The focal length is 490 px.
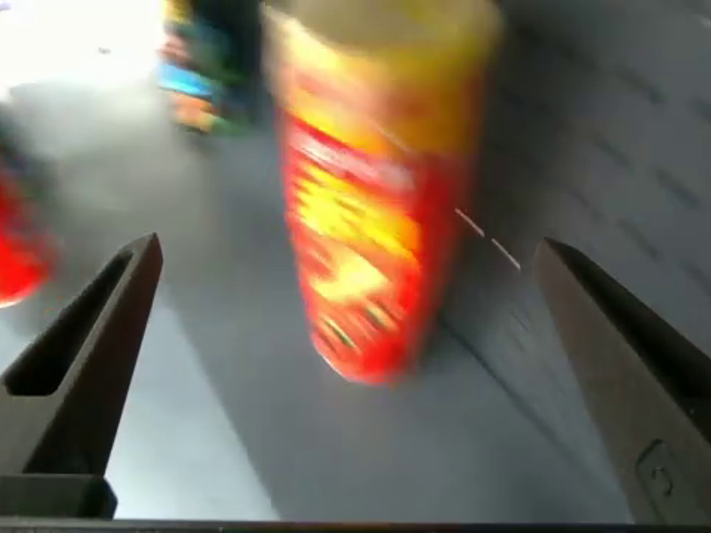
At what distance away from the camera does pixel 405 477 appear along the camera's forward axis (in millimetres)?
282

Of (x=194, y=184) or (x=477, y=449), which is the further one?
(x=194, y=184)

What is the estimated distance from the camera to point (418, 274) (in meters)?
0.231

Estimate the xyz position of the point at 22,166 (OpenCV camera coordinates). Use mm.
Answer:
(-297, -90, 407)

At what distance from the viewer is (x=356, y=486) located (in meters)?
0.278

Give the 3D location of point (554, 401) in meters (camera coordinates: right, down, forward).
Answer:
(0.117, 0.080, 0.296)

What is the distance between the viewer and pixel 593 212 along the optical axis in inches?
8.54

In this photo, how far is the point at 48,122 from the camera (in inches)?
19.34

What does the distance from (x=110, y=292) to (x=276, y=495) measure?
0.709 ft

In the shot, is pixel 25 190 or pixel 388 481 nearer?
pixel 388 481

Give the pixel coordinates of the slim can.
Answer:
(378,208)

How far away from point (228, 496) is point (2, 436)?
0.762ft

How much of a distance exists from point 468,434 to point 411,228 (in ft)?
0.513

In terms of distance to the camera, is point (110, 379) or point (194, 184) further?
point (194, 184)

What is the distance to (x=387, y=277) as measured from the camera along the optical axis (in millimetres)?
229

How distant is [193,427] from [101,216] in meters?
0.212

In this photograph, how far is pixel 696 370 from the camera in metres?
0.084

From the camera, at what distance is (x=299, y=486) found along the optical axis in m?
0.276
